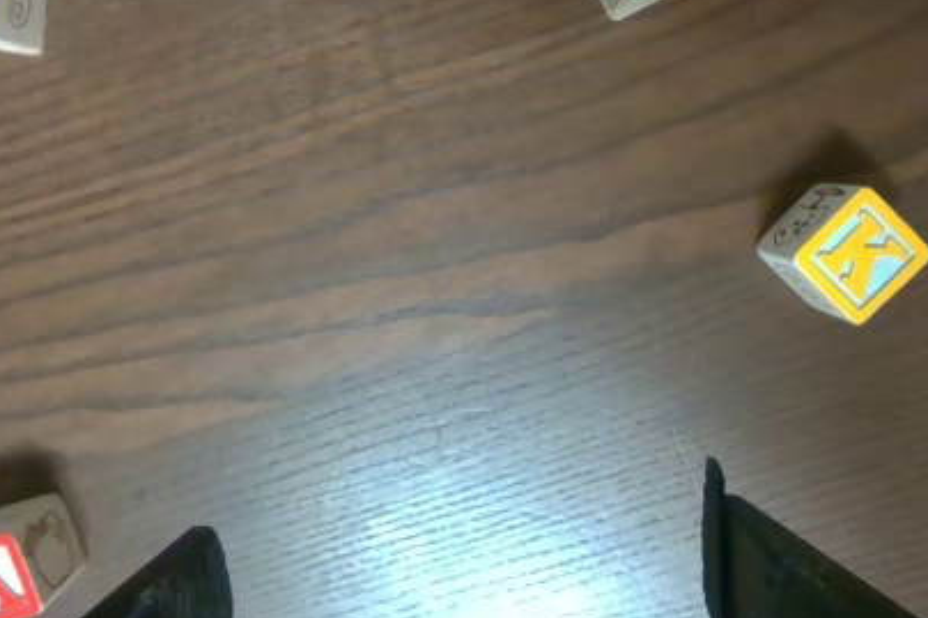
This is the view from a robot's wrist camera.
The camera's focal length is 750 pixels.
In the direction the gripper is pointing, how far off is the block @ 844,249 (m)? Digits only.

0.132

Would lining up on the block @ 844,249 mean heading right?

yes

